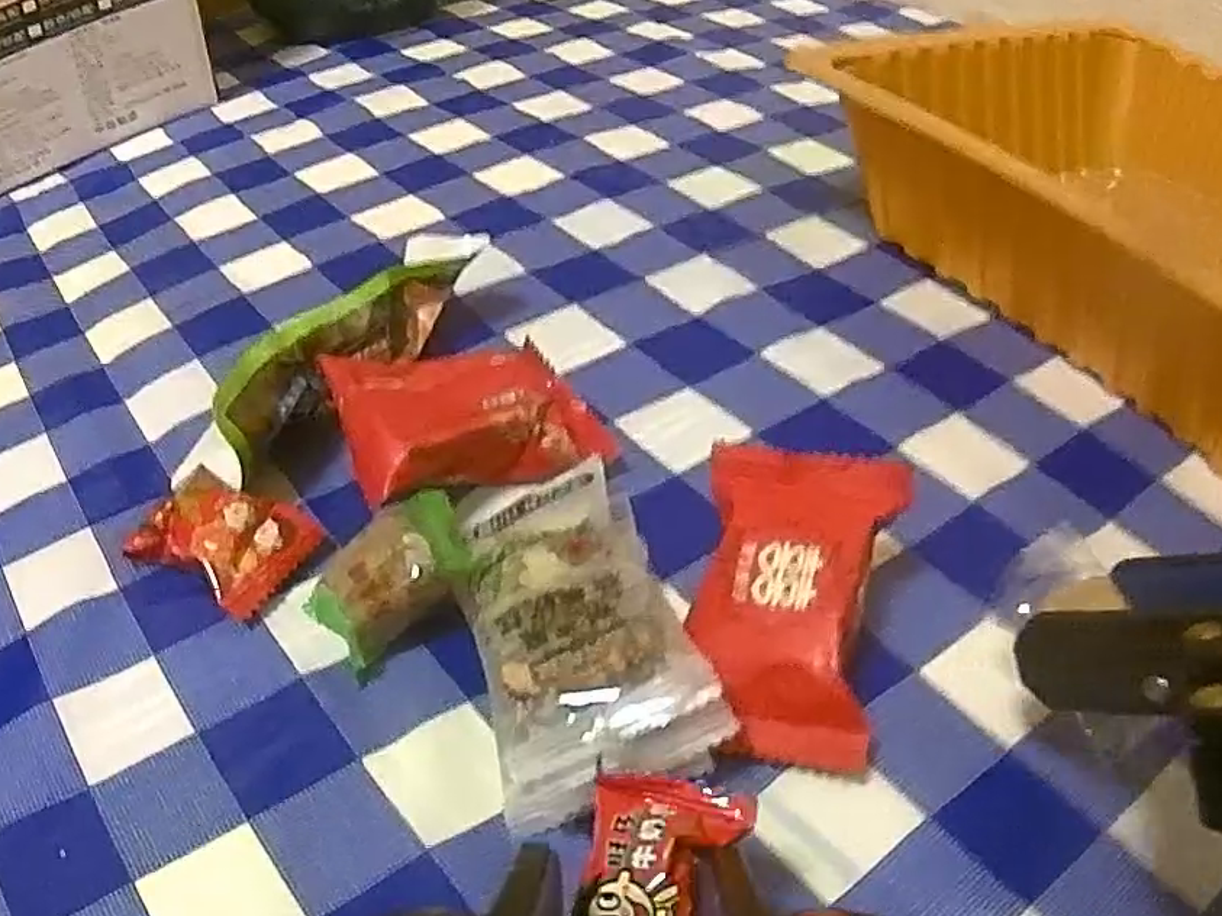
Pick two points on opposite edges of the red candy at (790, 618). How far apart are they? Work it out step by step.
Actual size ≈ 6.7 cm
Edge pixels: (769, 758), (815, 455)
Apparent size = sqrt((815 - 769)^2 + (758 - 455)^2) = 306 px
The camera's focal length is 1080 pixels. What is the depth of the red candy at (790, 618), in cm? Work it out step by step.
Distance from the camera = focal length * actual size / apparent size = 1080 * 6.7 / 306 = 23.6 cm
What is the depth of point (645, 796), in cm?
16.0
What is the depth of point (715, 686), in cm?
20.1
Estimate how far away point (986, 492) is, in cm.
27.5
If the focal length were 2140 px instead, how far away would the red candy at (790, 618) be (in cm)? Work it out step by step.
Distance from the camera = focal length * actual size / apparent size = 2140 * 6.7 / 306 = 46.9 cm
